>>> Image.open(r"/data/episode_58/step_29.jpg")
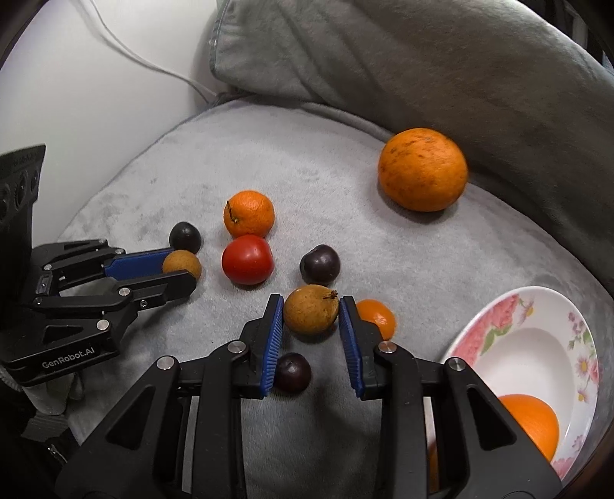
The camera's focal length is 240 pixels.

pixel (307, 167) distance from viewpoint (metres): 0.212
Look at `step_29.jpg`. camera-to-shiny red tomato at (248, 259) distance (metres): 0.135
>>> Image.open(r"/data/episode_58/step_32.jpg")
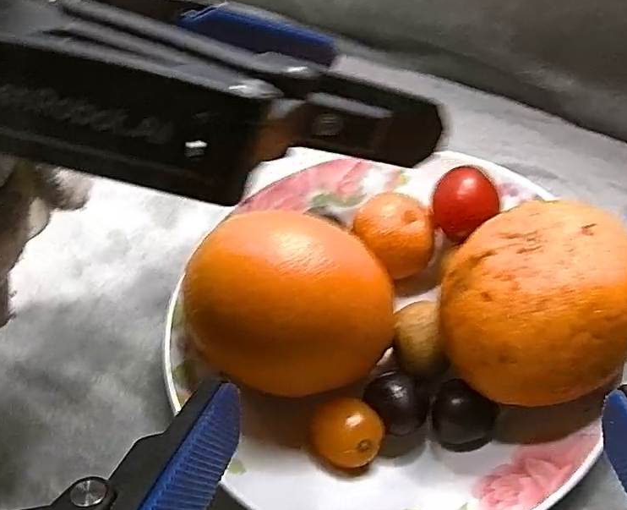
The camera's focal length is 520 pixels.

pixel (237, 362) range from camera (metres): 0.165
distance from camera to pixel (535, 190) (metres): 0.217
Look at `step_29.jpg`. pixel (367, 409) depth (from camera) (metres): 0.101
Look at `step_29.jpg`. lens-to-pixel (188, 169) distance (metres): 0.230
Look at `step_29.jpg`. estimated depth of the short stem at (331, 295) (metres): 0.121
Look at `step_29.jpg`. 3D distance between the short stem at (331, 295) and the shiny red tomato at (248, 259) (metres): 0.053
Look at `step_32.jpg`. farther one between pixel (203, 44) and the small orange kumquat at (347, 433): small orange kumquat at (347, 433)
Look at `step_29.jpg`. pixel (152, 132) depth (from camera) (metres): 0.281
